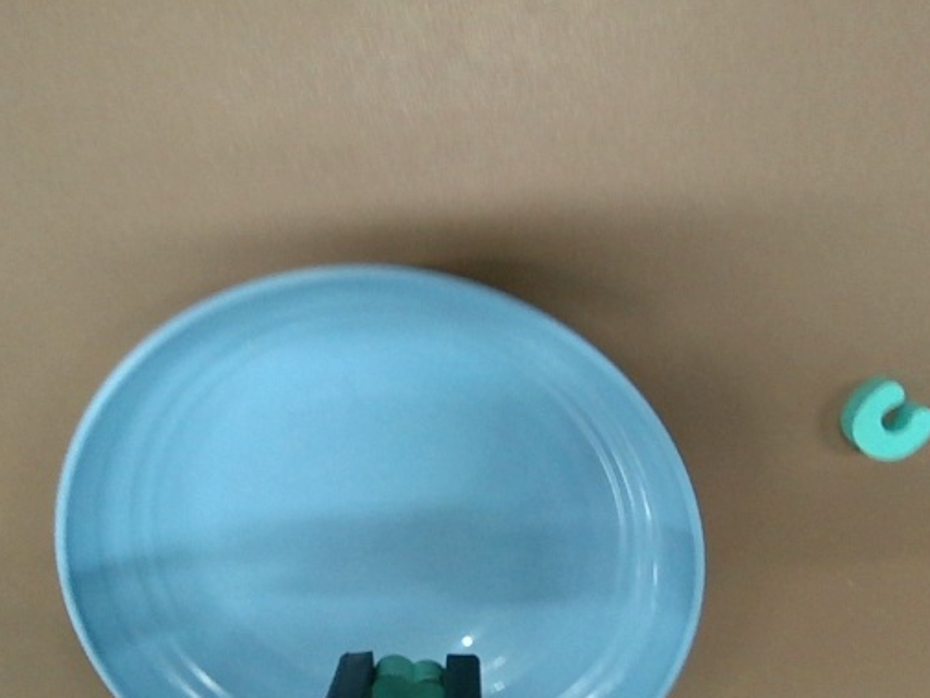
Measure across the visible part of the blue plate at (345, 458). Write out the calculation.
True size: about 18.8 cm
Opposite edges: (56, 521), (696, 514)
Apparent size = sqrt((696 - 56)^2 + (521 - 514)^2) = 640 px
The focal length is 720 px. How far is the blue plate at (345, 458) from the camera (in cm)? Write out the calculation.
Distance from the camera = focal length * true size / apparent size = 720 * 18.8 / 640 = 21.1 cm
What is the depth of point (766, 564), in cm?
24.3
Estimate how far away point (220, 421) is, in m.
0.220
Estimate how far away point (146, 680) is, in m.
0.239
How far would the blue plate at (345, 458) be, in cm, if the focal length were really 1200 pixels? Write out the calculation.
Distance from the camera = focal length * true size / apparent size = 1200 * 18.8 / 640 = 35.2 cm
